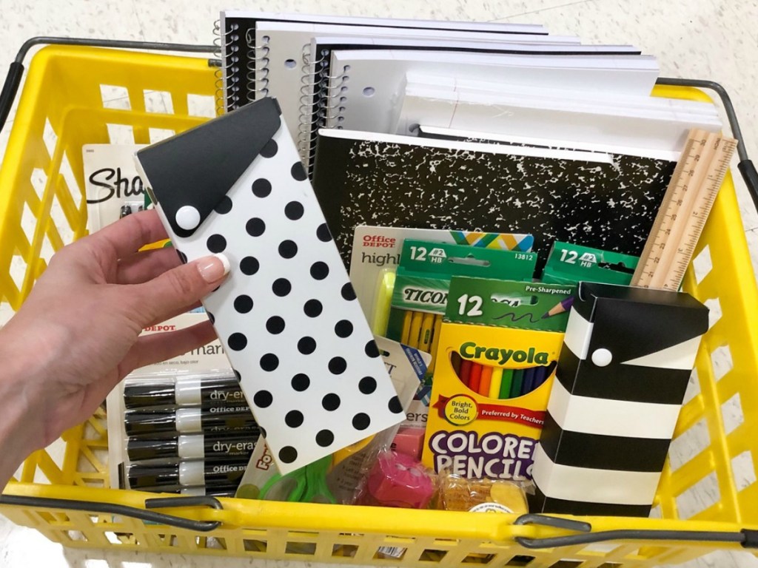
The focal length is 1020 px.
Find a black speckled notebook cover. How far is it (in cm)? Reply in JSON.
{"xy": [488, 191], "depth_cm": 63.7}
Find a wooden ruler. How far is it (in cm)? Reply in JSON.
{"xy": [685, 211], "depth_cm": 64.2}
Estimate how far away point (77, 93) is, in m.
0.693
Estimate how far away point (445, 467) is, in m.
0.674
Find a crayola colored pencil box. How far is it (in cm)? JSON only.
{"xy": [488, 383], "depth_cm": 66.0}
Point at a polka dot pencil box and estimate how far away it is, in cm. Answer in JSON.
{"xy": [273, 283], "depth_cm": 56.5}
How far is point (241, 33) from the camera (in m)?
0.609
